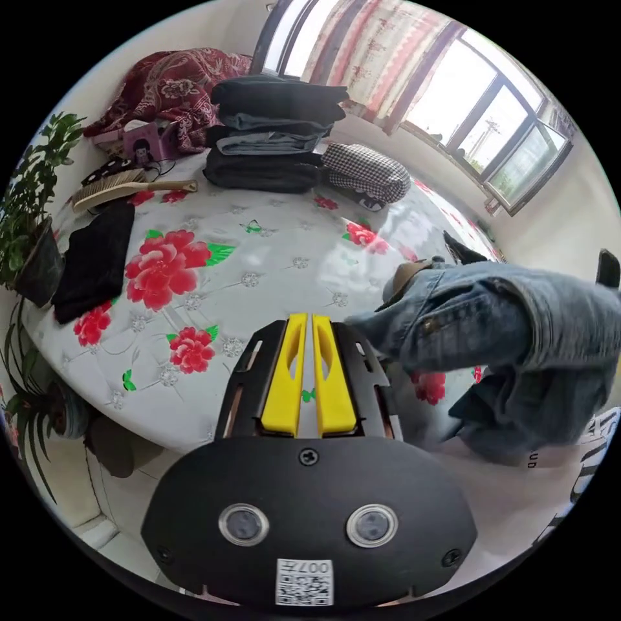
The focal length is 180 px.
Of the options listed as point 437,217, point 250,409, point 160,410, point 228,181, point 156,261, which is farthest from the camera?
point 437,217

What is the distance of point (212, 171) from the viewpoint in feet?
1.219

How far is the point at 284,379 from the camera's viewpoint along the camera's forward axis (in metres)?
0.079

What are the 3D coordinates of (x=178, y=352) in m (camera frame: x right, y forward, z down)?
(-0.215, 0.246, 0.059)

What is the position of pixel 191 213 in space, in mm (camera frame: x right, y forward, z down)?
(-304, 359, -258)

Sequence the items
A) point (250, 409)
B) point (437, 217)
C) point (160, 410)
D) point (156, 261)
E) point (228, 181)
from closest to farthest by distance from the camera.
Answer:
1. point (250, 409)
2. point (160, 410)
3. point (156, 261)
4. point (228, 181)
5. point (437, 217)

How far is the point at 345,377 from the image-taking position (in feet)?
0.265

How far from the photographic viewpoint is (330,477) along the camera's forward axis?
0.041m

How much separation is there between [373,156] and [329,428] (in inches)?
26.49

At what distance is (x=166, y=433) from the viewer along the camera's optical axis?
0.620ft

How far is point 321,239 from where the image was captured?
1.452ft

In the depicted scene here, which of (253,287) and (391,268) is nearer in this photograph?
(253,287)

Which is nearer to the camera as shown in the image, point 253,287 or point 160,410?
point 160,410

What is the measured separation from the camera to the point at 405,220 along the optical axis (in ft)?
2.153

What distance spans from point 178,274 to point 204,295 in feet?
0.256

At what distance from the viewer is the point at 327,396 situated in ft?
0.235

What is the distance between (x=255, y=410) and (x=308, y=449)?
0.087ft

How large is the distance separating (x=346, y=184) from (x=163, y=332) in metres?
0.669

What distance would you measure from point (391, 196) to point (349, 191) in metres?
0.160

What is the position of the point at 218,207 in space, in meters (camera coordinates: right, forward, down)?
(-0.242, 0.392, -0.281)

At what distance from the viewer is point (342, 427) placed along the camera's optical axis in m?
0.061

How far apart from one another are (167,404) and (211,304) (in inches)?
7.25

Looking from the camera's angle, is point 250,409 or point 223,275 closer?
point 250,409
